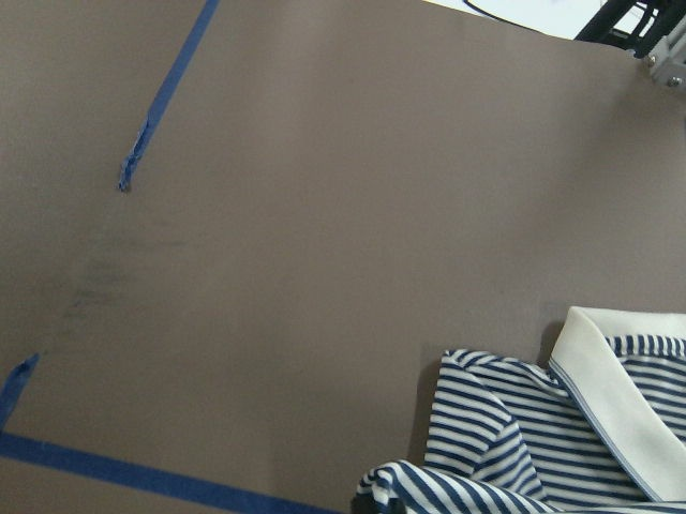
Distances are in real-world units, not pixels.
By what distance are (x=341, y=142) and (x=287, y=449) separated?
0.659 ft

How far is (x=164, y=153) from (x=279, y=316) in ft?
0.433

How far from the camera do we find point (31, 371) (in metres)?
0.246

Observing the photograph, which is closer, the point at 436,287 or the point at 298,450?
the point at 298,450

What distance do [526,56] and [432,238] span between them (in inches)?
8.25

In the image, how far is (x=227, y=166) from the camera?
320mm

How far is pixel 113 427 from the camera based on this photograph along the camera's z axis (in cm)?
24.0

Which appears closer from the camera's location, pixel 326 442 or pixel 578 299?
pixel 326 442

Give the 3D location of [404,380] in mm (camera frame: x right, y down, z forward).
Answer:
(33, 66, 271)

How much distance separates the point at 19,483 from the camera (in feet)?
0.732

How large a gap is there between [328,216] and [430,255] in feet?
0.223

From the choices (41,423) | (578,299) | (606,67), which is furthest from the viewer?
(606,67)

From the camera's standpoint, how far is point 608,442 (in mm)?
264

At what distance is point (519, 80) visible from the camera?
0.400m

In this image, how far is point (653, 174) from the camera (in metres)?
0.375

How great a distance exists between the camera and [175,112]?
33.3 cm

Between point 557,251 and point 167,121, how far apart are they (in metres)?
0.271

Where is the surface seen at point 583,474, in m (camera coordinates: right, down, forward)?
(0.125, 0.113, 0.260)

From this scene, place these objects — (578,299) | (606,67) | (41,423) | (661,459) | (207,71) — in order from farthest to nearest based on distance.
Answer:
(606,67), (207,71), (578,299), (661,459), (41,423)

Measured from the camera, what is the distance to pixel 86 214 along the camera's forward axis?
0.289 m

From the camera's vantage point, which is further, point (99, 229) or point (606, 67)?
point (606, 67)

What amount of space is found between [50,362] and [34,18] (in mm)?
257

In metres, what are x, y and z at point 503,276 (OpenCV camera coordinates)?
(0.100, 0.011, 0.312)
